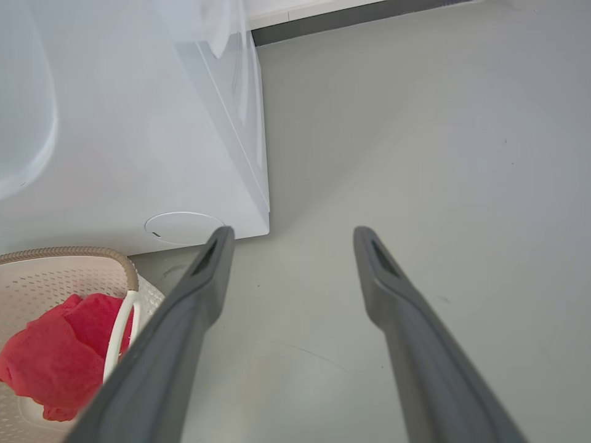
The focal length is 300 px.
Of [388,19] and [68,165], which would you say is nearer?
[68,165]

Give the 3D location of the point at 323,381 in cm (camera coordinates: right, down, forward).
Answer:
(3.8, 22.1, 41.6)

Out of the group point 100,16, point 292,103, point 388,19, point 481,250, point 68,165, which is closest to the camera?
point 100,16

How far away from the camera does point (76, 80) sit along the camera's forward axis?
0.23 m

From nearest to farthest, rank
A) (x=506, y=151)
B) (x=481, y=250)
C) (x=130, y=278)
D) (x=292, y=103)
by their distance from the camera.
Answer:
(x=130, y=278) → (x=481, y=250) → (x=506, y=151) → (x=292, y=103)

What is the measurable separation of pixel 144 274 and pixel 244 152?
0.983ft

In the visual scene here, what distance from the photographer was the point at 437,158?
56.4 cm

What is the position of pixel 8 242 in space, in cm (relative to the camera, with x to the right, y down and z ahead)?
(-43.3, 3.2, 42.9)

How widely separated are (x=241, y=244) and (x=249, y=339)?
0.529ft

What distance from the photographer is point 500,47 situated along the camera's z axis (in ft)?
2.21

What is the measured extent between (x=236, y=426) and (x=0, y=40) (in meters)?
0.48

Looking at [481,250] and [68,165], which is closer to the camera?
[68,165]

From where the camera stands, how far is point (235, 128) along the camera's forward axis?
375 mm

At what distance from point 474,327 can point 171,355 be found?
47.0cm

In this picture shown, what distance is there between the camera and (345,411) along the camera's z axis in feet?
1.30

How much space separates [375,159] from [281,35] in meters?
0.50

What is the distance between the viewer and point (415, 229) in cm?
50.4

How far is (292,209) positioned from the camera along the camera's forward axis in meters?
0.56

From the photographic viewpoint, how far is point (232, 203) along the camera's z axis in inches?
16.07

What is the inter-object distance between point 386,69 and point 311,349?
626mm

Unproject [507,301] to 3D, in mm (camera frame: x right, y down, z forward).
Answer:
(304, 115, 433)

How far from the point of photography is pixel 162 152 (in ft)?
1.01

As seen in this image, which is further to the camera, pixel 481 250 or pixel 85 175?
pixel 481 250
